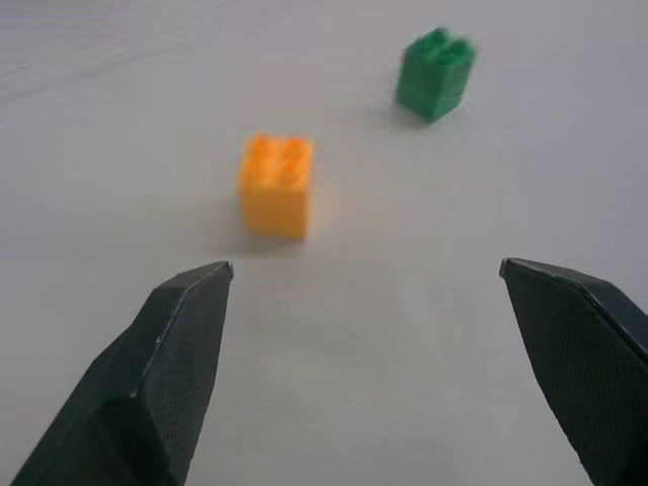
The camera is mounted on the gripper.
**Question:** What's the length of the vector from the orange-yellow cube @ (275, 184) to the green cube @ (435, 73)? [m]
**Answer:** 0.114 meters

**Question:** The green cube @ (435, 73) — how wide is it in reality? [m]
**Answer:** 0.039 meters

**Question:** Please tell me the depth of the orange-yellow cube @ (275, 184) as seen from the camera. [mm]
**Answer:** 160 millimeters

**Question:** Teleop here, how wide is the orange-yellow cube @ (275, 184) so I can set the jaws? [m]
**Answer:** 0.029 meters

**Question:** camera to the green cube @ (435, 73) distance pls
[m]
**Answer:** 0.209 meters

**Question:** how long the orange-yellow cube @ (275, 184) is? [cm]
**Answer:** 4.5 centimeters

